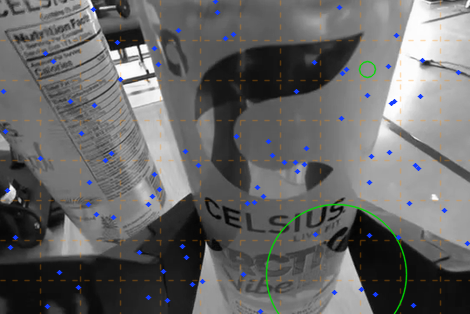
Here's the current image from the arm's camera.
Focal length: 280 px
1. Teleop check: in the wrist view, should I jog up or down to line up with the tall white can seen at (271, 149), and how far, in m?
0.037 up
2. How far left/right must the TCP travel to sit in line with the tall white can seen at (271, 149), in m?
0.007 to the left
